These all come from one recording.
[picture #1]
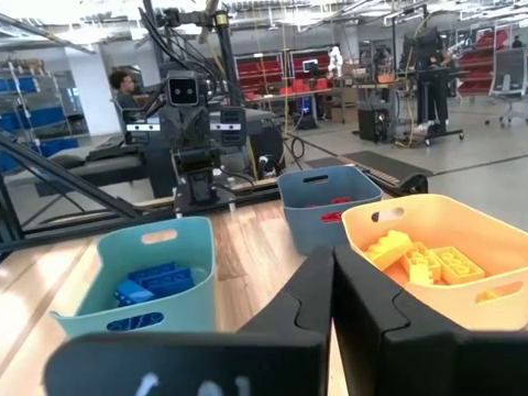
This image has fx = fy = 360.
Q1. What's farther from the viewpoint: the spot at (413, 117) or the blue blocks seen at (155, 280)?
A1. The spot at (413, 117), by depth.

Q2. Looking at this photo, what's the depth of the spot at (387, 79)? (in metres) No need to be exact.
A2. Somewhere near 4.6 meters.

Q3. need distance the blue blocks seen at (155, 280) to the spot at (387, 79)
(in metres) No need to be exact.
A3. Around 4.8 meters, point to point.

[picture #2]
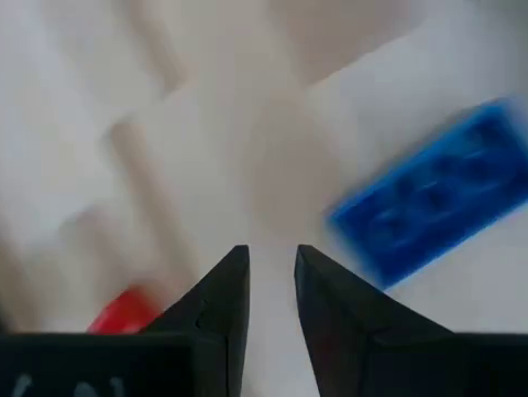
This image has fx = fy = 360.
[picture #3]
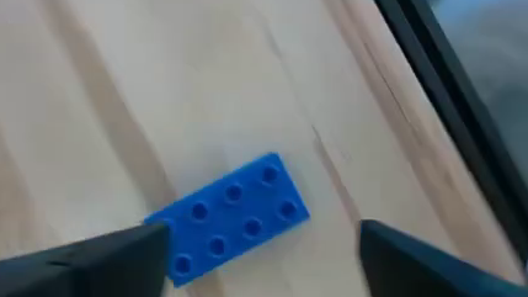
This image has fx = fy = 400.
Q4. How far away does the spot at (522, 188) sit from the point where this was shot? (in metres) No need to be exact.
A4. Its depth is about 0.2 meters.

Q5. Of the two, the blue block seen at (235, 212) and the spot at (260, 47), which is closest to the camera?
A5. The blue block seen at (235, 212) sits closer.

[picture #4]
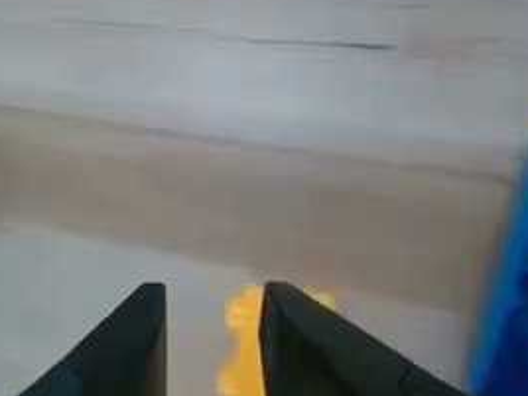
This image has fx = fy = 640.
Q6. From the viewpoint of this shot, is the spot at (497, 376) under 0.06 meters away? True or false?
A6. false

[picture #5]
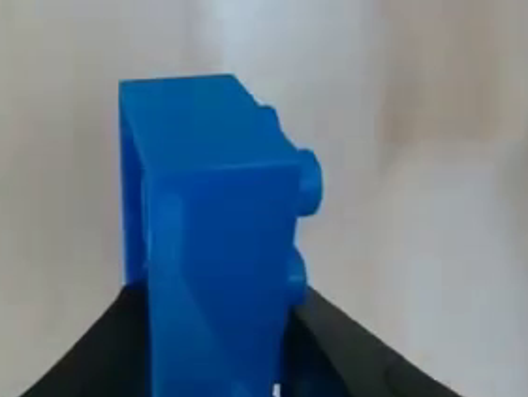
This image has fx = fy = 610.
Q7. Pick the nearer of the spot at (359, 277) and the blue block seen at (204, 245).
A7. Should be the blue block seen at (204, 245).

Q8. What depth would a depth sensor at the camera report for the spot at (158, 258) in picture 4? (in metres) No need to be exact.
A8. About 0.2 meters.

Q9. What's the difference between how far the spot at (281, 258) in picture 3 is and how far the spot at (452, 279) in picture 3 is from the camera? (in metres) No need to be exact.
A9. The spot at (281, 258) in picture 3 is 0.1 meters farther back.

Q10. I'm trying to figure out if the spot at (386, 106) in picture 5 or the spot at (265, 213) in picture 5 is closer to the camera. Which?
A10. the spot at (265, 213) in picture 5

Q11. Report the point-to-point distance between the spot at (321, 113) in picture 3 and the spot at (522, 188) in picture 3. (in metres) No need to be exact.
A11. The distance is about 0.1 meters.

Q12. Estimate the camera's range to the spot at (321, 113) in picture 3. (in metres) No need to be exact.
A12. The spot at (321, 113) in picture 3 sits about 0.2 meters away.

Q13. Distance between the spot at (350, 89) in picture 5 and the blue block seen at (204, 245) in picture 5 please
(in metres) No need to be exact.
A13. Roughly 0.1 meters in a straight line.

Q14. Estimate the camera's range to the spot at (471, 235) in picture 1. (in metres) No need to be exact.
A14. That's 0.4 meters.

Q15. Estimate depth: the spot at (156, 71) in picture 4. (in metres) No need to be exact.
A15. Close to 0.2 meters.

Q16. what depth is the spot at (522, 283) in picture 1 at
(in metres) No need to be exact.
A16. 0.3 meters or so.

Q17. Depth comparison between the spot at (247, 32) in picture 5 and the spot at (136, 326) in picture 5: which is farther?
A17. The spot at (247, 32) in picture 5 is further.

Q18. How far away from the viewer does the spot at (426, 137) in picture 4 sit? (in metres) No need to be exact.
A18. It's roughly 0.2 meters from the lens.

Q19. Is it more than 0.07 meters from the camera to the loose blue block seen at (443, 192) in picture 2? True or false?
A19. true

